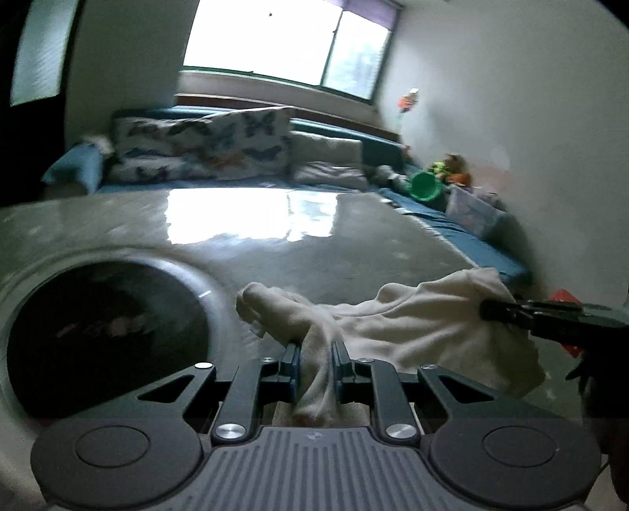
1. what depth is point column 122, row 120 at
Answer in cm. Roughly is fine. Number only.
121
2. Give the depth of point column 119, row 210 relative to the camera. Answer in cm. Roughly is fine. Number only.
38
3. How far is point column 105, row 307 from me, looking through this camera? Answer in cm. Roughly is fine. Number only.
23
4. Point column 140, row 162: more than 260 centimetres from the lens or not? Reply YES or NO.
NO.
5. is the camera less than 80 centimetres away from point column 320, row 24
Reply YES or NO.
NO.
